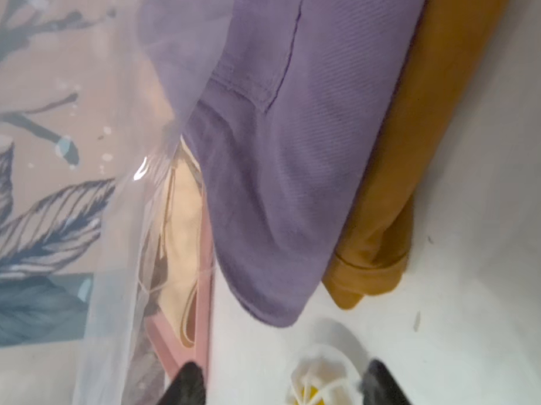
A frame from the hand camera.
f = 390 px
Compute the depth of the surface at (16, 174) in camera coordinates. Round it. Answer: 21 inches
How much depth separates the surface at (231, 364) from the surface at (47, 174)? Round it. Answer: 9 inches
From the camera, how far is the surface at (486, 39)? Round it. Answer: 5 inches
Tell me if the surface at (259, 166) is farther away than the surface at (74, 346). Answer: No
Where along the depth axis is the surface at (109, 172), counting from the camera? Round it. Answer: 24 inches
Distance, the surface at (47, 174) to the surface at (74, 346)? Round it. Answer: 9 inches
